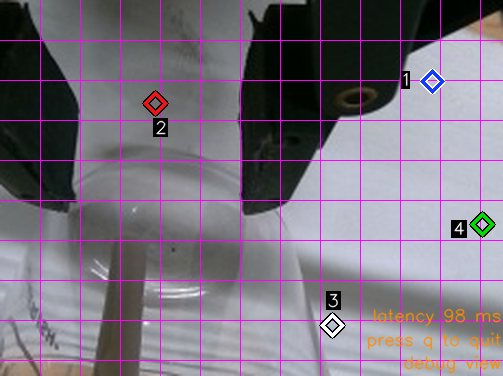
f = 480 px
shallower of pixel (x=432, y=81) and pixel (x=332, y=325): pixel (x=432, y=81)
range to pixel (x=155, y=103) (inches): 4.7
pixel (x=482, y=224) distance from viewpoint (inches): 6.1
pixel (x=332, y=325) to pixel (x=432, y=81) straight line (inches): 3.6
